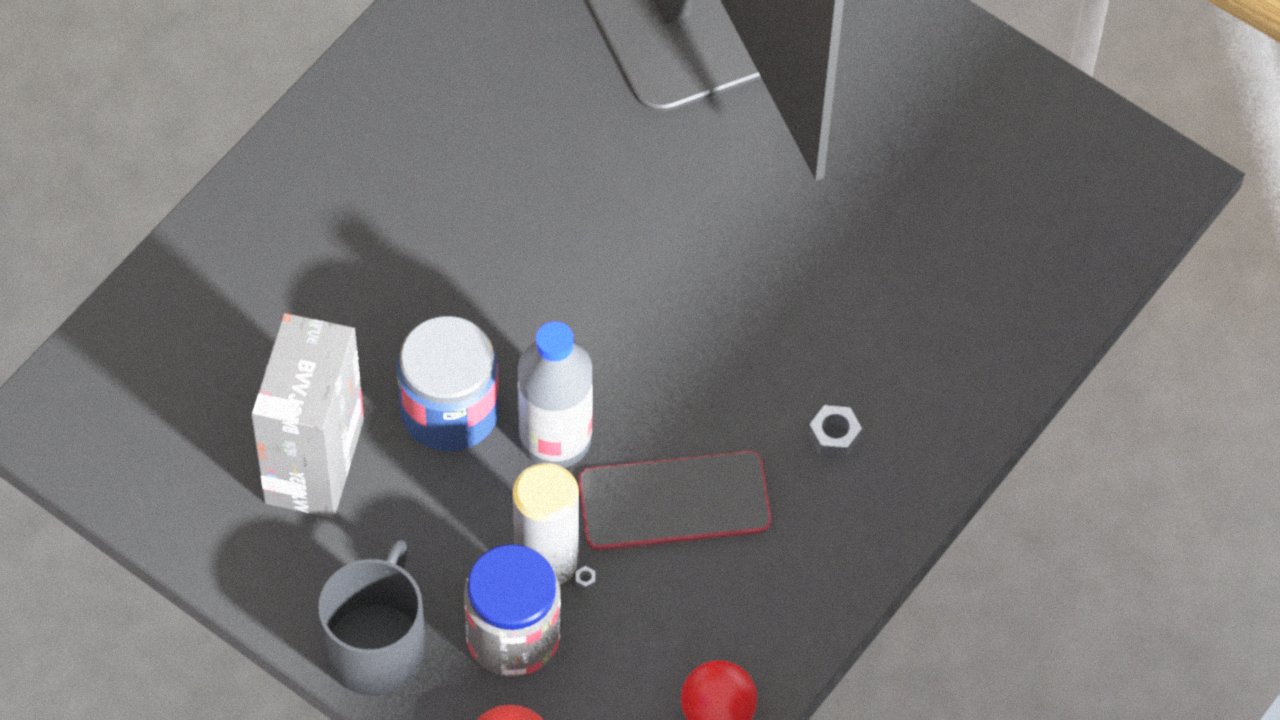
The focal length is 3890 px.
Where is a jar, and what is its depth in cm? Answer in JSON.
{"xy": [512, 610], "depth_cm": 314.6}
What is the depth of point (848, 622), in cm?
326.1
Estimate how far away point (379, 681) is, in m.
3.196
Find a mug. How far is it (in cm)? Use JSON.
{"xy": [373, 624], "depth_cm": 324.8}
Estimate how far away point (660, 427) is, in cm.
334.6
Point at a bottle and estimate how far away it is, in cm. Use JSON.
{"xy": [555, 398], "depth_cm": 321.6}
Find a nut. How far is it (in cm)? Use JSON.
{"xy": [585, 572], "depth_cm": 327.4}
